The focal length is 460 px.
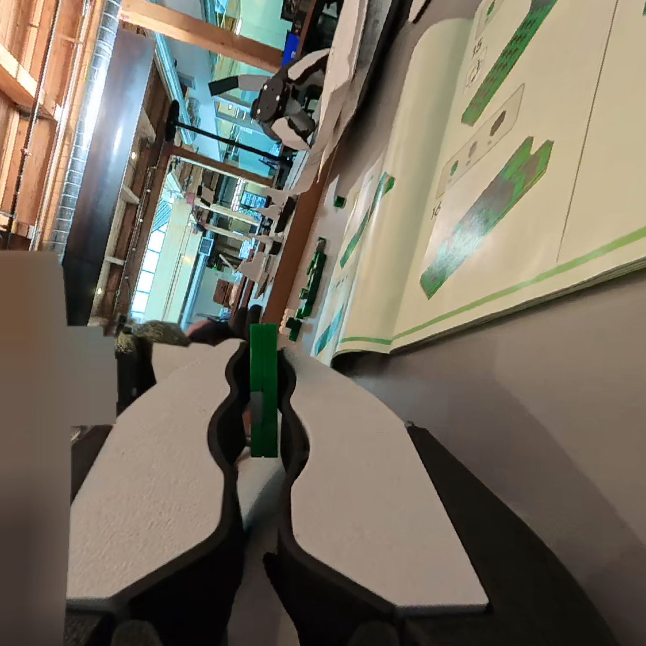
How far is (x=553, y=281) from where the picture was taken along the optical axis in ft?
0.41

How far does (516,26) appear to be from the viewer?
20.9 cm

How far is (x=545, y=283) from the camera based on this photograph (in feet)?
0.42

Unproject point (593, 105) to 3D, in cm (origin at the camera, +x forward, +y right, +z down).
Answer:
(14.0, 6.7, -5.3)

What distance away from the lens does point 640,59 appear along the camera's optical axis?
0.13m

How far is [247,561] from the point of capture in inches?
14.86

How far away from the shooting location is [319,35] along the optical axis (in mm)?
3447

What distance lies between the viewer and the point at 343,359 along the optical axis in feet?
0.99

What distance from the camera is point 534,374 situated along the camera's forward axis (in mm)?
123

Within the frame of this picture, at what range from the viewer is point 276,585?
0.901ft
